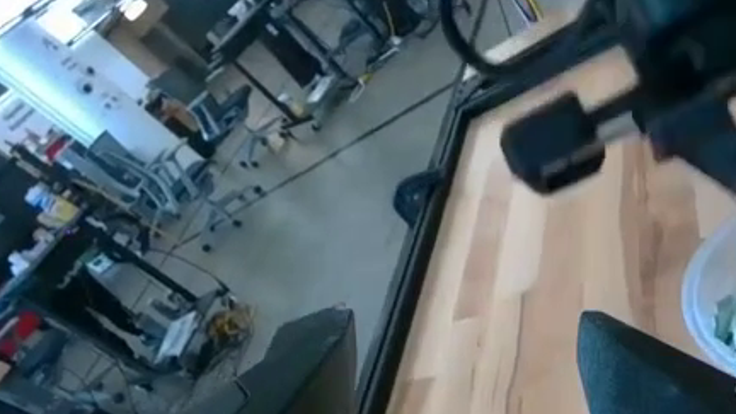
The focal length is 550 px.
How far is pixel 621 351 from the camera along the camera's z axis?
82 mm

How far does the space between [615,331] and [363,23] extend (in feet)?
14.844

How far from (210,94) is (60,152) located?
1.185 meters

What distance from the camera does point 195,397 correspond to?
2919 mm

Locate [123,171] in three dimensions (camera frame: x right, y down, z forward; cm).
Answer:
(-191.0, -27.3, 454.0)

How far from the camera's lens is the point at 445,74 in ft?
11.179

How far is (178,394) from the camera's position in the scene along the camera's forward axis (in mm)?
3028

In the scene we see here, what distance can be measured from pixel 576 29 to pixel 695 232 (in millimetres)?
381

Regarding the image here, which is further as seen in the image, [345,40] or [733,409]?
[345,40]

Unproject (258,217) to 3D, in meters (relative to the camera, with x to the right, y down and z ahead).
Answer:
(-0.798, 0.081, 4.157)

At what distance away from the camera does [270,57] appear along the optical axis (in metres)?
4.548

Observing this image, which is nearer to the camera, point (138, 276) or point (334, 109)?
point (138, 276)

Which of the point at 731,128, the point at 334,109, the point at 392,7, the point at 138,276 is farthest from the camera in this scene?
the point at 334,109

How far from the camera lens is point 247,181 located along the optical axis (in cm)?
469.0

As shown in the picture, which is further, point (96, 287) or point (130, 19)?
point (130, 19)

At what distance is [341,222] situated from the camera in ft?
10.070

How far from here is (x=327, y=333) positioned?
3.69 inches

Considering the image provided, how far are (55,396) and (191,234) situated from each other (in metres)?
1.856

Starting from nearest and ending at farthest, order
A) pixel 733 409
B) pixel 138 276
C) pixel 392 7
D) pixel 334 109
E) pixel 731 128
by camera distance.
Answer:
1. pixel 733 409
2. pixel 731 128
3. pixel 138 276
4. pixel 392 7
5. pixel 334 109

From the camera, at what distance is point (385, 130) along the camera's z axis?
3.535m

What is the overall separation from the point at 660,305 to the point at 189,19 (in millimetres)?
4243

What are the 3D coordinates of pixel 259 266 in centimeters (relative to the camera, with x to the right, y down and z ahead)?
(-66.7, 37.6, 350.4)

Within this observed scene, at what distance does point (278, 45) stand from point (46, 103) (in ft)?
5.843
